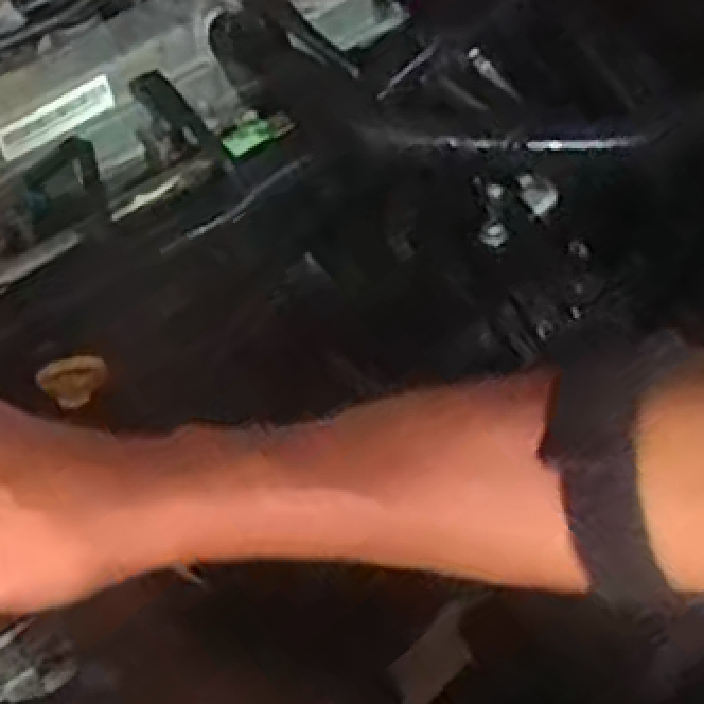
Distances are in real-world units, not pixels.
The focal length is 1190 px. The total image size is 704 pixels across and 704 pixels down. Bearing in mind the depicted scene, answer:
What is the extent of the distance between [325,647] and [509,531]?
0.932ft

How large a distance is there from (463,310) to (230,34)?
200 mm

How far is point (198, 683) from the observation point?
0.610 metres

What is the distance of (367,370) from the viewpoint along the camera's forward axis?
0.602 m

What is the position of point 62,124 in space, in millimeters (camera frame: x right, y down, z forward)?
(-154, -121, 615)

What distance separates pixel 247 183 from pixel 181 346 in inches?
3.64

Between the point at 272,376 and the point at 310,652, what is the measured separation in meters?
0.143

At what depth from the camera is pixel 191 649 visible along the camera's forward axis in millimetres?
609

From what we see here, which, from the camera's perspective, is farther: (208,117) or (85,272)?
(208,117)

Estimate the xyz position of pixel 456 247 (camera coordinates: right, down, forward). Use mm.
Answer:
(51, -53, 605)

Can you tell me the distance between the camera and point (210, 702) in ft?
2.007

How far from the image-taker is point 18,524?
39.2 cm

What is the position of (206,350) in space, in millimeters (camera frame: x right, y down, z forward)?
(-75, -1, 608)

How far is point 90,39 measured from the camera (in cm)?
64.3

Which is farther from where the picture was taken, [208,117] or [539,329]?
[208,117]

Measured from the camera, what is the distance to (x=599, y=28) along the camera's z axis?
71.0 centimetres

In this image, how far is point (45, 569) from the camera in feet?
1.285

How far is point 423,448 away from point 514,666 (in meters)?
0.288

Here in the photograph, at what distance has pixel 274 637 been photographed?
620 mm

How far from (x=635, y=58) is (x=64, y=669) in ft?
1.510
